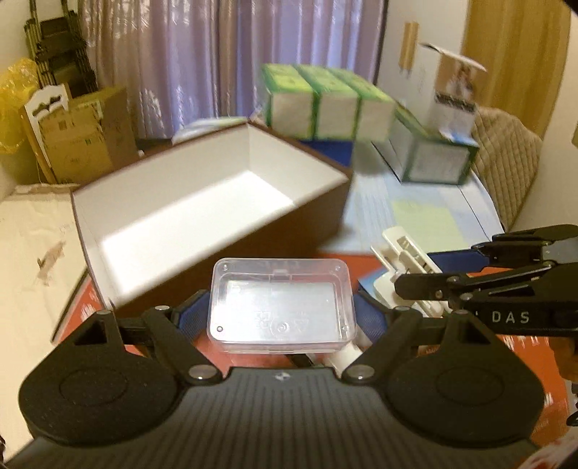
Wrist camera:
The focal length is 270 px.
Question: Work out whether the surface at (441, 239) or the surface at (285, 24) is the more distant one.
Answer: The surface at (285, 24).

Question: How far away from the viewer does the surface at (65, 205) sit?
Answer: 86cm.

Question: I need the depth offset of the surface at (465, 216) relative to the surface at (69, 322), please.
Answer: 22cm.

Question: Work out how far the surface at (344, 245) is from the camera's viewpoint.
Answer: 42cm.

Question: From where this photo was taken, how far away is the surface at (377, 57)?
Answer: 120cm.

Question: Distance of the surface at (465, 216) relative to the surface at (344, 245)?
Answer: 32cm.

Question: Can you estimate how far the surface at (441, 239) is from the surface at (377, 57)?
Answer: 125cm.

